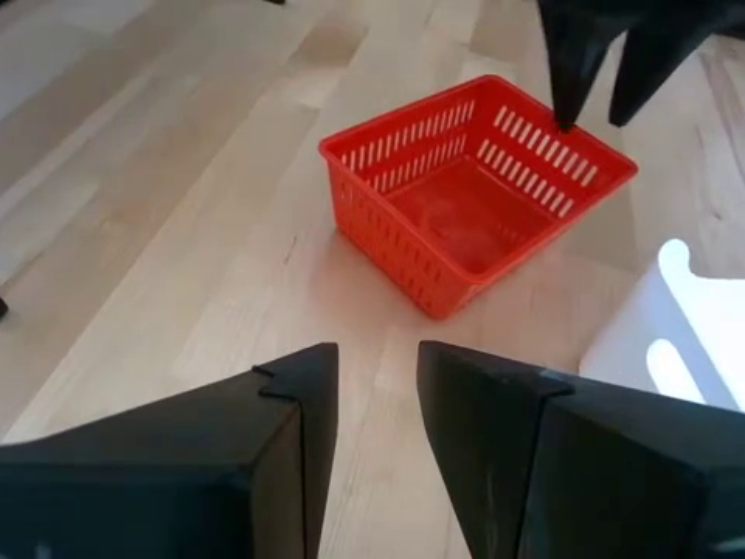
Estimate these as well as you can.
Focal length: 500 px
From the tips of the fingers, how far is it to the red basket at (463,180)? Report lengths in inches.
10.9
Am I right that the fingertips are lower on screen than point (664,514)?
no
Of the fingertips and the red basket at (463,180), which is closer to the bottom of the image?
the fingertips
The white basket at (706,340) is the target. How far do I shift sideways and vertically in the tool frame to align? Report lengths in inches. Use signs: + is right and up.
(5.3, -1.1)
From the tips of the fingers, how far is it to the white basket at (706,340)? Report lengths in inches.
6.1
